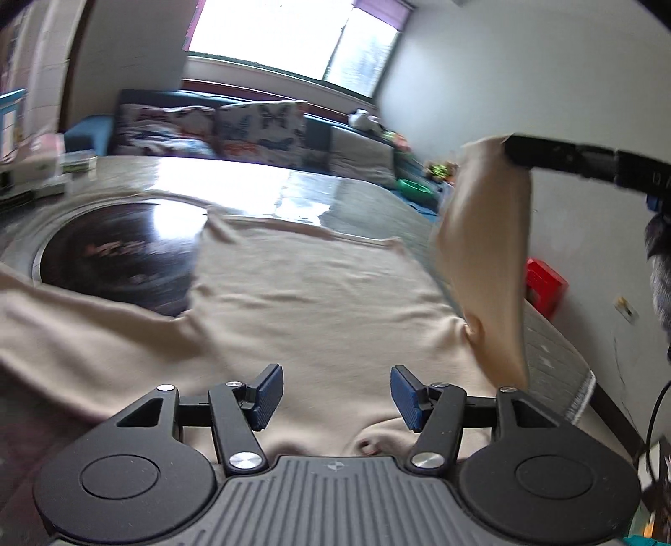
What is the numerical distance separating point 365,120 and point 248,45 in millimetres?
1315

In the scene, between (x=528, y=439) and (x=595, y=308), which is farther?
(x=595, y=308)

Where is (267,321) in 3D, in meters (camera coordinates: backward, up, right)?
(-0.247, -0.020, -0.056)

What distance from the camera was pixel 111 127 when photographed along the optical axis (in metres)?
1.179

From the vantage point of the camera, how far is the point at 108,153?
121.1 centimetres

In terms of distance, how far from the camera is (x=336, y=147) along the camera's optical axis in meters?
2.192

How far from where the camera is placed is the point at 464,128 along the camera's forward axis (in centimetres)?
218.7

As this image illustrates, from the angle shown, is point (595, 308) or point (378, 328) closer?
point (378, 328)

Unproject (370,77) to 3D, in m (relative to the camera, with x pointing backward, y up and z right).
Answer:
(-2.806, 2.396, 0.371)

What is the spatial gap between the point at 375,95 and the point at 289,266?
3.481 metres

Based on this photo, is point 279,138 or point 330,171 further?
point 330,171

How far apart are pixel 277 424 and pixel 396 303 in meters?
0.206

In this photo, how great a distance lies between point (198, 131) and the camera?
1.567 meters

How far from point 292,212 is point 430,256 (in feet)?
0.788

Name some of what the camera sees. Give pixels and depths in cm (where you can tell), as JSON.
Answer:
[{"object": "table", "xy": [357, 185]}, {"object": "round dark hob", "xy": [122, 255], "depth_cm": 25.3}]

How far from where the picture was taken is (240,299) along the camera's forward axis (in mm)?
258

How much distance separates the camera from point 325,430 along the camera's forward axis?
7.07 inches

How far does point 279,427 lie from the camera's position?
0.171 meters
